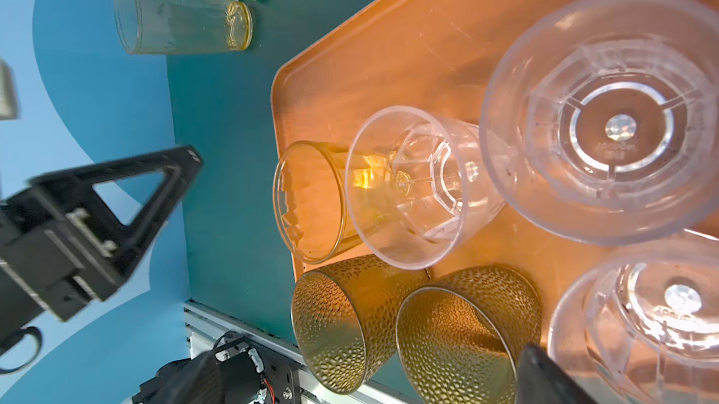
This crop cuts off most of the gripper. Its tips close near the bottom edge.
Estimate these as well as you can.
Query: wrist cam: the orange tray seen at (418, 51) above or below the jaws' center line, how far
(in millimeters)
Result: 46 millimetres up
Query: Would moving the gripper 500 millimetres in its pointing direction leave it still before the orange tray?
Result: nope
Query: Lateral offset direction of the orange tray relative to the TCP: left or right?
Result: right
